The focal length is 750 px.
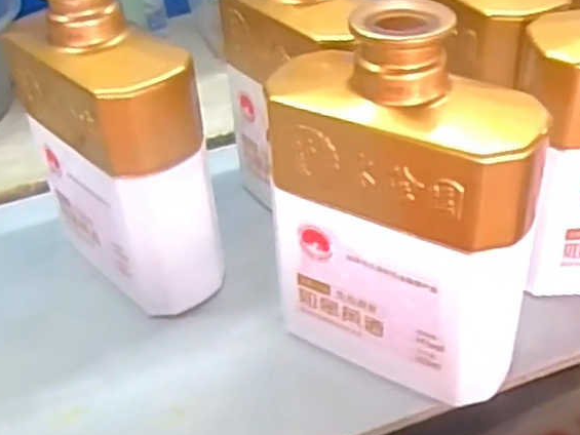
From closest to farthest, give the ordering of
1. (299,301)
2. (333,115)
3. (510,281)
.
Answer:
(333,115), (510,281), (299,301)

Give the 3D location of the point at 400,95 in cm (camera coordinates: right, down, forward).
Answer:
(4.1, -4.5, 27.8)

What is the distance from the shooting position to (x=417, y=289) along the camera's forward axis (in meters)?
0.31

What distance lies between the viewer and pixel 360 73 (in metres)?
0.28

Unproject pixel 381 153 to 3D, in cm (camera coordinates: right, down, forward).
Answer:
(3.4, -2.4, 27.8)

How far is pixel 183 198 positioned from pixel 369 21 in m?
0.13

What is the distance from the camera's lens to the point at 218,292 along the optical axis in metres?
0.40

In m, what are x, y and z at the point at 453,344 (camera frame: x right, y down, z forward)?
(0.068, 0.053, 0.314)

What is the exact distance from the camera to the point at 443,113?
0.28 meters

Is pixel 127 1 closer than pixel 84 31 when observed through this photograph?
No

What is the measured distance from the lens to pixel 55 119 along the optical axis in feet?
1.16

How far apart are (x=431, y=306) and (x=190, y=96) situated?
13.8cm

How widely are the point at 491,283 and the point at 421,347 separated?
0.04 meters

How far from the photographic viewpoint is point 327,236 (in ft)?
1.04

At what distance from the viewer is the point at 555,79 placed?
0.31m

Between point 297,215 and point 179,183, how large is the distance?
6.1 centimetres

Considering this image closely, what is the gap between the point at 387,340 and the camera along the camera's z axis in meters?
0.33

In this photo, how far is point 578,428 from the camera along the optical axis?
459 mm

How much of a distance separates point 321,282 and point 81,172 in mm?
127

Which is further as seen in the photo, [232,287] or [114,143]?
[232,287]

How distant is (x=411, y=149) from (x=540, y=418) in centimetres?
26.8

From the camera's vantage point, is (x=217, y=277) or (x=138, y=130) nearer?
(x=138, y=130)

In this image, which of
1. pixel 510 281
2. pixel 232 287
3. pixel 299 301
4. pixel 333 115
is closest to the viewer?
pixel 333 115
